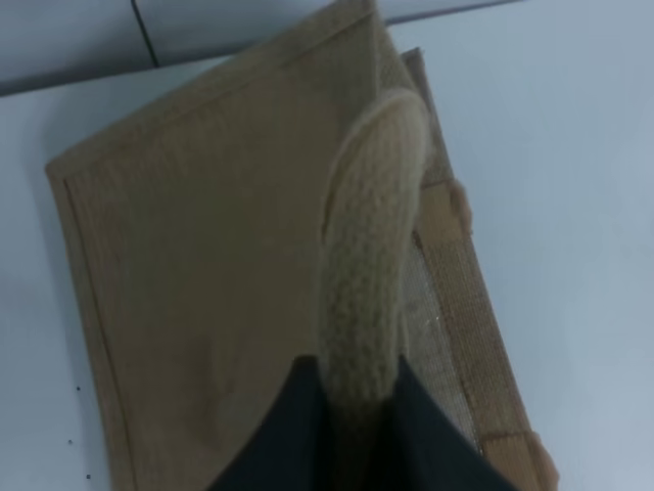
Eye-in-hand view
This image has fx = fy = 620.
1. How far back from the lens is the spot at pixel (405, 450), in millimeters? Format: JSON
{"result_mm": 87}
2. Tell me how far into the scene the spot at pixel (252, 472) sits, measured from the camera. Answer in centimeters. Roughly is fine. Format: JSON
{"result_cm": 8}
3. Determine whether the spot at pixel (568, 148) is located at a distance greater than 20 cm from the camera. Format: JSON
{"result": true}
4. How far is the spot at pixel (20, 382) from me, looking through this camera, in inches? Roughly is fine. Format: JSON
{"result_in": 14}
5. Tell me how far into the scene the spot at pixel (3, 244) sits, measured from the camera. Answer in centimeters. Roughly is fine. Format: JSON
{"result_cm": 37}
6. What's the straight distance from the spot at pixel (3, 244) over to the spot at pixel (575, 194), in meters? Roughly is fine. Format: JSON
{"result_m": 0.33}
